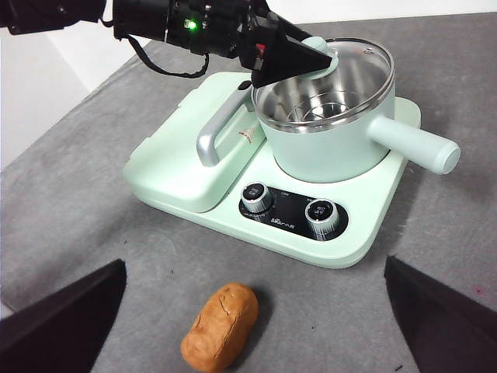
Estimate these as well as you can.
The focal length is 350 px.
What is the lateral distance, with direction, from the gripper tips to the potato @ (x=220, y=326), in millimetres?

34 millimetres left

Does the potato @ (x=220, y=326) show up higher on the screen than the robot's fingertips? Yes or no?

No

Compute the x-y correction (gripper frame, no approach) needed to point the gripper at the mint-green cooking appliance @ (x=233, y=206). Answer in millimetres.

27 millimetres left, 107 millimetres down

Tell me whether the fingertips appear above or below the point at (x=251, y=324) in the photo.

Above

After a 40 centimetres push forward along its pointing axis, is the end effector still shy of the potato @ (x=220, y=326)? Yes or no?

No

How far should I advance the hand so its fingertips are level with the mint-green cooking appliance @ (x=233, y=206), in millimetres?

286 millimetres

